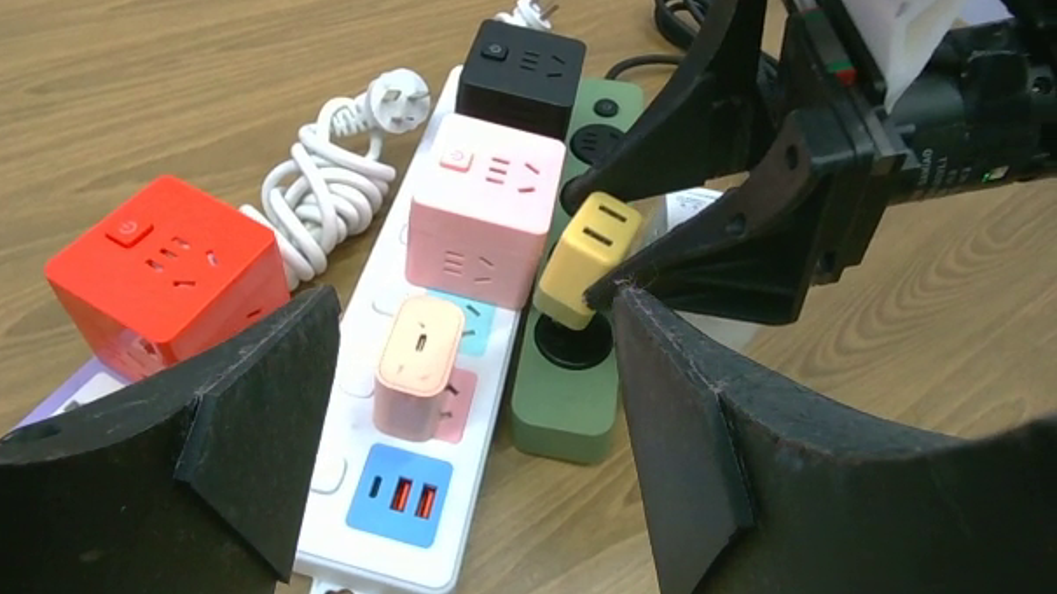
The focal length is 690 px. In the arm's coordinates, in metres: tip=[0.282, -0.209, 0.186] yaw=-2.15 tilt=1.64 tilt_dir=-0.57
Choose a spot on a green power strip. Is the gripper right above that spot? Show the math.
Green power strip: pixel (561, 400)
Spot straight below the gripper: (436, 533)
Error right in the image: about 0.050 m
Error up in the image: about 0.058 m
Image right, in the arm's axes = (cos(yaw), sin(yaw)) = (cos(-2.15), sin(-2.15)) = (-0.547, -0.837)
Image up, in the arm's axes = (-sin(yaw), cos(yaw)) = (0.837, -0.547)
Move = error right * image right + error up * image up = 0.050 * (-0.547, -0.837) + 0.058 * (0.837, -0.547) = (0.021, -0.074) m
New position = tip + move = (0.282, -0.209) + (0.021, -0.074) = (0.303, -0.283) m
Distance to move = sqrt(0.021^2 + (-0.074)^2) = 0.077 m
Lined up (within 0.02 m)? 0.077 >= 0.02, so no
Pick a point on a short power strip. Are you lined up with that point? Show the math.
Short power strip: pixel (364, 552)
Spot straight below the gripper: (436, 533)
Error right in the image: about -0.026 m
Error up in the image: about -0.008 m
Image right, in the arm's axes = (cos(yaw), sin(yaw)) = (cos(-2.15), sin(-2.15)) = (-0.547, -0.837)
Image up, in the arm's axes = (-sin(yaw), cos(yaw)) = (0.837, -0.547)
Move = error right * image right + error up * image up = -0.026 * (-0.547, -0.837) + (-0.008) * (0.837, -0.547) = (0.008, 0.026) m
New position = tip + move = (0.282, -0.209) + (0.008, 0.026) = (0.290, -0.183) m
Distance to move = sqrt(0.008^2 + 0.026^2) = 0.027 m
Lined up (within 0.02 m)? 0.027 >= 0.02, so no
